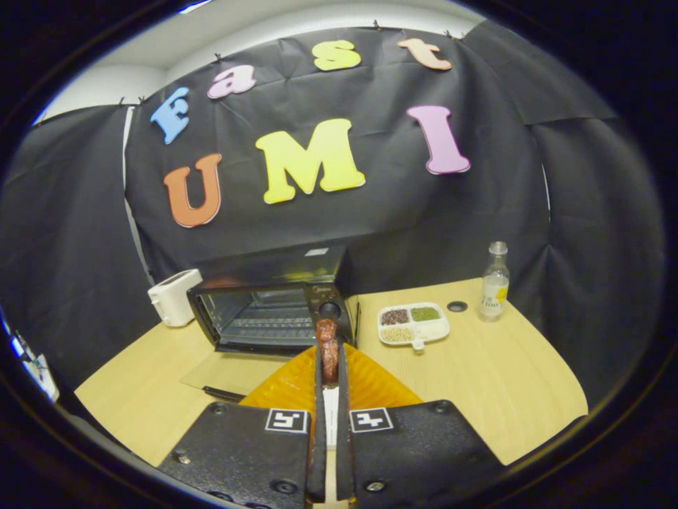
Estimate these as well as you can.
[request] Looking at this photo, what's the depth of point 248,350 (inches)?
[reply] I'd say 16.8 in.
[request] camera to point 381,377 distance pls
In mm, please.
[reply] I'd say 94 mm.
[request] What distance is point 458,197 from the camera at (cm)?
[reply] Looks like 66.5 cm.
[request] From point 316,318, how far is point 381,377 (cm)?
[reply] It's about 29.3 cm.
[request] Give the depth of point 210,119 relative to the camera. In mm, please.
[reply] I'd say 663 mm.
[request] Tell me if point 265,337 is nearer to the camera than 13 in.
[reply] Nope
